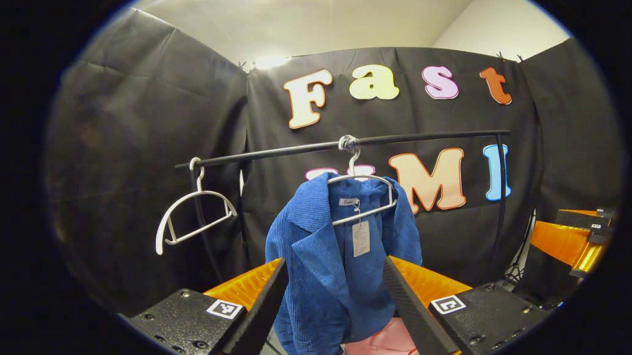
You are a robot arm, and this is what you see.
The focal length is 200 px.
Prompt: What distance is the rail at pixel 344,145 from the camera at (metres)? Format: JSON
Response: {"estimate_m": 0.361}

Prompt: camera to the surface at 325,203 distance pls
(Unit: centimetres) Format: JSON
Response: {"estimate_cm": 29.1}

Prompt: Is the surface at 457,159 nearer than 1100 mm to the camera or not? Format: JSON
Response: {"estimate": true}

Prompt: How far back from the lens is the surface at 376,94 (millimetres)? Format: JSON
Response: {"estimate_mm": 765}

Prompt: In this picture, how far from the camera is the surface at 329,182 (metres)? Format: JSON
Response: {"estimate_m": 0.331}

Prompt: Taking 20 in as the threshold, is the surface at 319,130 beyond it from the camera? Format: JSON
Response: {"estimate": true}

